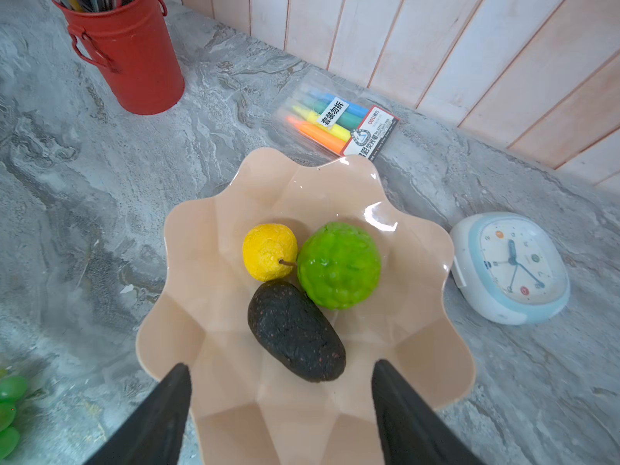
(1) To check whether a tray fits between them, you run a ruler from the white clock toward the bumpy green ball. Which way in the picture does it point, left or right?
A. left B. right
Solution: A
(2) Sweeping left in the camera image, does the gripper travel away from or toward the bumpy green ball?
A. toward B. away from
Solution: B
